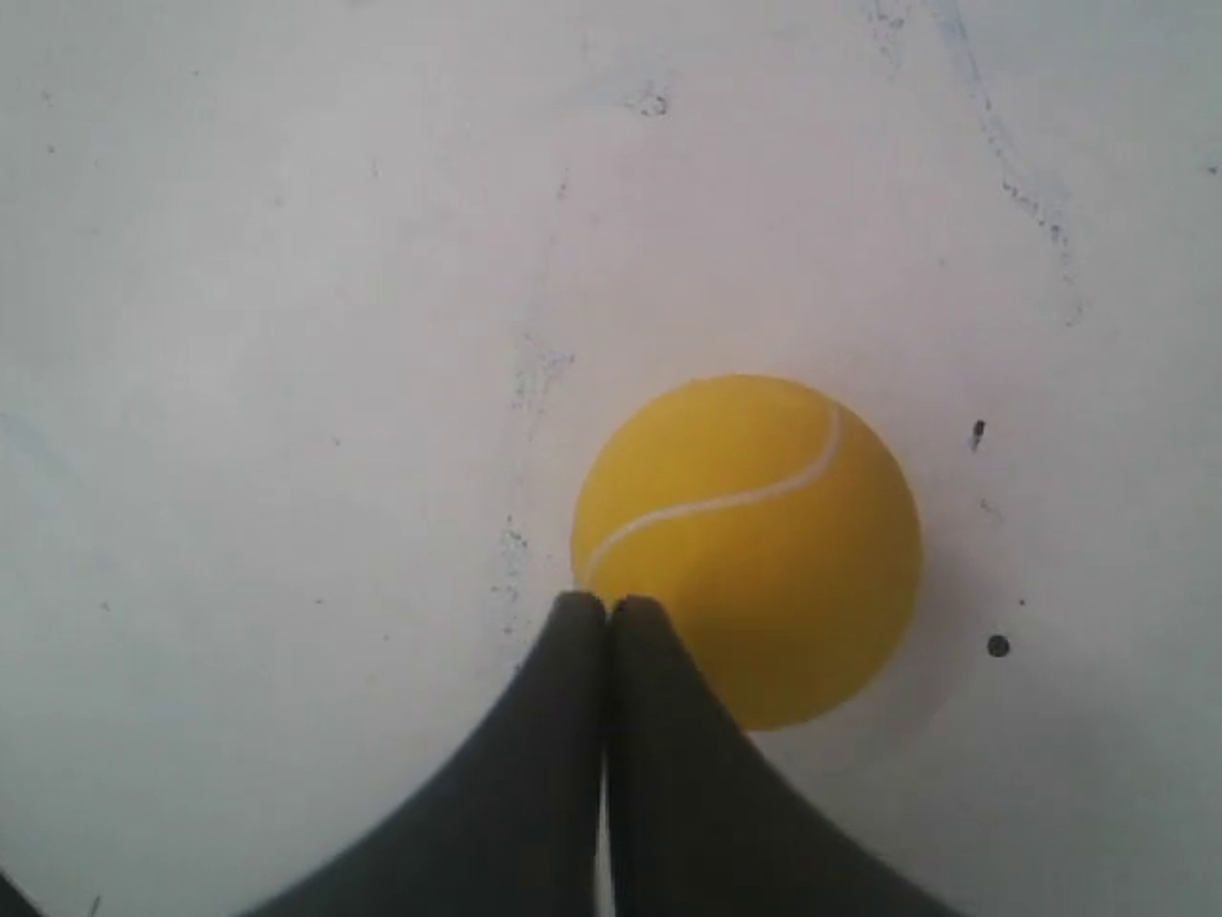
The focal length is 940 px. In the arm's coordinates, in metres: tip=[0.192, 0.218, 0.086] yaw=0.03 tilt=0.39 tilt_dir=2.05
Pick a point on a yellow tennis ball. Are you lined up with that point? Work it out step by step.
Yellow tennis ball: at (745, 505)
Going straight down, the gripper lands at: (665, 568)
Gap right in the picture ≈ 0.018 m
Gap up in the picture ≈ 0.018 m
Picture right, in the arm's axes = (cos(yaw), sin(yaw)) = (cos(0.03), sin(0.03)) = (1.000, 0.030)
Picture up, in the arm's axes = (-sin(yaw), cos(yaw)) = (-0.030, 1.000)
Move = gap right · picture right + gap up · picture up = 0.018 · (1.000, 0.030) + 0.018 · (-0.030, 1.000) = (0.017, 0.019) m
Goal = tip + move = (0.192, 0.218) + (0.017, 0.019) = (0.209, 0.237) m
Distance to move = √(0.017² + 0.019²) = 0.025 m
Lined up (within 0.02 m)? 0.025 ≥ 0.02, so no
